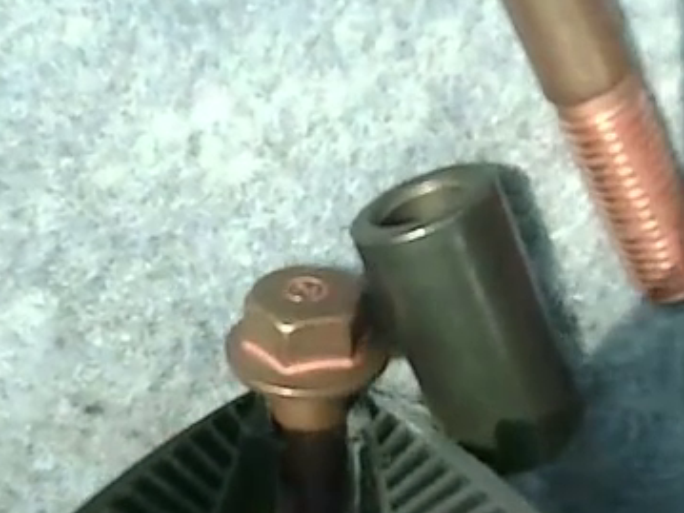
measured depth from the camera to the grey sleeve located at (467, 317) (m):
0.095
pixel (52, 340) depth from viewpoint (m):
0.114
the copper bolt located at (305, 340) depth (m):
0.100
